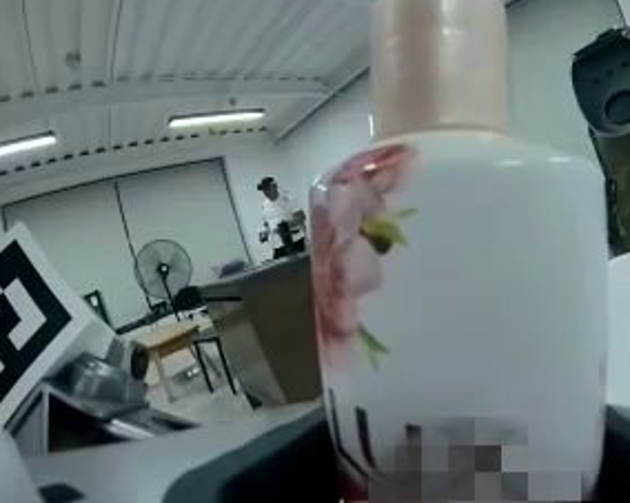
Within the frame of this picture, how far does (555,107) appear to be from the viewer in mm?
2561

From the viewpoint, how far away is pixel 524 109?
2.853m

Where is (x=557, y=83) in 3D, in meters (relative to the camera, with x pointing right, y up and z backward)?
(2.240, 1.736, -2.469)

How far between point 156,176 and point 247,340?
5.048m

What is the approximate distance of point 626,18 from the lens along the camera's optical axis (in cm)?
165.8

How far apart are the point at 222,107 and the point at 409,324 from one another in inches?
219.57

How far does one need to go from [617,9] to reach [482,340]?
3.766m

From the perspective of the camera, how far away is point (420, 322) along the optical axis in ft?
0.215

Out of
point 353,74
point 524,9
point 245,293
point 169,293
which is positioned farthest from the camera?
point 169,293

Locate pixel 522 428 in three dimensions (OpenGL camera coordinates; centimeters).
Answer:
(4.1, -3.9, -5.7)

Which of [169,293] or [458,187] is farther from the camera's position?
[169,293]

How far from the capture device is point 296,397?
56.85 inches

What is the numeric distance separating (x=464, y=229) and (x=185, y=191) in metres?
6.349

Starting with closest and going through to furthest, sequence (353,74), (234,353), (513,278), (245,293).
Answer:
(513,278) < (245,293) < (234,353) < (353,74)

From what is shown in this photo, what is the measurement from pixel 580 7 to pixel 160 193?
6.260 metres

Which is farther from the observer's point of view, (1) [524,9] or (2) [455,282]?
(1) [524,9]

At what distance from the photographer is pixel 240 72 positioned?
13.815 ft

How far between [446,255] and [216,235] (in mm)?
6321

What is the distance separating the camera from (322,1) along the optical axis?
3.017 metres

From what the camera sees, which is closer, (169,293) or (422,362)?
(422,362)

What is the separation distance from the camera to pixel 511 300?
0.187 feet

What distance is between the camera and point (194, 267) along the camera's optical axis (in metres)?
5.964

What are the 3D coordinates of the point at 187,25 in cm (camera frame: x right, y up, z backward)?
(-136.2, 206.7, -302.5)
